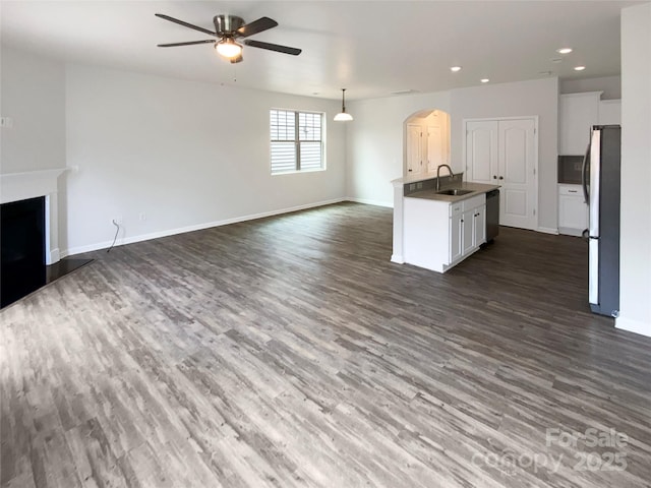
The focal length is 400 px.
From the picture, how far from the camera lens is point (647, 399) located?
7.82 ft

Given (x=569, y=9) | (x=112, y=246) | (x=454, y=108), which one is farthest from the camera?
(x=454, y=108)

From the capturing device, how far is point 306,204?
970 centimetres

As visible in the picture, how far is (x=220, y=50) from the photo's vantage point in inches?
141

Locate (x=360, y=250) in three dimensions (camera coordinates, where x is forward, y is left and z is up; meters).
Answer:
(5.93, -0.52, -0.10)

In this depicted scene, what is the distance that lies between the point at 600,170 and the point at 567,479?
8.76 feet

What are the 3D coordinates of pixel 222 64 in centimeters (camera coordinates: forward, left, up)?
(561, 144, 250)

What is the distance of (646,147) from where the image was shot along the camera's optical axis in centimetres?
311

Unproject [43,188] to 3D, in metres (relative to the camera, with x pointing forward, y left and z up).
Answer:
(4.99, 3.49, 0.69)

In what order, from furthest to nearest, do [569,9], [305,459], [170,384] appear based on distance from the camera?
1. [569,9]
2. [170,384]
3. [305,459]

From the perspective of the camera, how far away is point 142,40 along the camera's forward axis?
4.27m

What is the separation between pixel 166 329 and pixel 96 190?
11.9 ft

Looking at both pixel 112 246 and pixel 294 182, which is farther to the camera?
pixel 294 182

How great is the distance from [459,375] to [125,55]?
5143mm

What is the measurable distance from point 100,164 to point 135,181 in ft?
1.95

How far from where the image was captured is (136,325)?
3.49 metres

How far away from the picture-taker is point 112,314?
12.3 feet

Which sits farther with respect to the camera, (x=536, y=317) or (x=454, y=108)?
(x=454, y=108)

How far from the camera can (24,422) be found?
223 centimetres

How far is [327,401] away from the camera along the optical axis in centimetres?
241

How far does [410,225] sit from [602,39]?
112 inches

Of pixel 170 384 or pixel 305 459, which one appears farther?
pixel 170 384

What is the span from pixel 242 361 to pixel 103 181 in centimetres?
455
